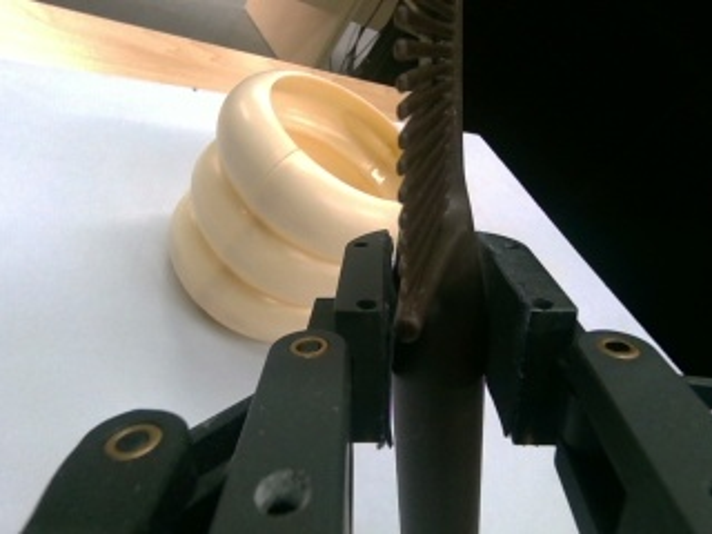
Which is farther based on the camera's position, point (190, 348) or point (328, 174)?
point (190, 348)

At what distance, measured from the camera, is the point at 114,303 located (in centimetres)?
21.4

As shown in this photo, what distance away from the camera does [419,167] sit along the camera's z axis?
0.289 feet

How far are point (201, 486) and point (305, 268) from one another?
0.141 meters

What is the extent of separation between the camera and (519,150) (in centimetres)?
131.2

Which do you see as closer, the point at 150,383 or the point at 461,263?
the point at 461,263

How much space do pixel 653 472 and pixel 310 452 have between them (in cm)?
3.7

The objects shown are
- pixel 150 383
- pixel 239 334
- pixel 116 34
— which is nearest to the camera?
pixel 150 383

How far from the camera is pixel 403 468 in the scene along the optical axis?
0.098m

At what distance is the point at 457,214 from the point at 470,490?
57 mm

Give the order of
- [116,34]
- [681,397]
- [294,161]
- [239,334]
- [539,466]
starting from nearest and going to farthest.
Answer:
[681,397] → [294,161] → [239,334] → [539,466] → [116,34]

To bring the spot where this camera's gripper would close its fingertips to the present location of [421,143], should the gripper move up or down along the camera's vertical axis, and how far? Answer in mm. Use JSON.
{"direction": "up", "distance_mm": 25}

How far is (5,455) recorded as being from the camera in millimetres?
161

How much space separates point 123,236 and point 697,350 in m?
1.214

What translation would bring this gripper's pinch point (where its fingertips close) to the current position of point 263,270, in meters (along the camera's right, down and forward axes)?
(-0.054, -0.001, 0.090)

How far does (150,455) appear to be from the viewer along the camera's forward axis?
0.186ft

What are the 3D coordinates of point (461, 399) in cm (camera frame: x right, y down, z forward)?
(2.0, 2.5, 9.0)

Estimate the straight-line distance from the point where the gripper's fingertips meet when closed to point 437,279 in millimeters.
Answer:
25

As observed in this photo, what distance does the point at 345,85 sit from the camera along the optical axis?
1.792 ft

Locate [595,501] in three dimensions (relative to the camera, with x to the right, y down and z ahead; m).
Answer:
(0.033, 0.033, 0.065)

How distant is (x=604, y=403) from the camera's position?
60 mm

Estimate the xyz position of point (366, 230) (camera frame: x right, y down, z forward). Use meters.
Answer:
(0.004, -0.014, 0.186)

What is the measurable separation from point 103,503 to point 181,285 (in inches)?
7.78

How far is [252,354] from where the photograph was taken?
0.234 meters

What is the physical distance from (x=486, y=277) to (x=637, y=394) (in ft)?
0.122

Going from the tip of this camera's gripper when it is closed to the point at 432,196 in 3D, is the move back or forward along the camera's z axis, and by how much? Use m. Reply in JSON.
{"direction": "back", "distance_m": 0.024}
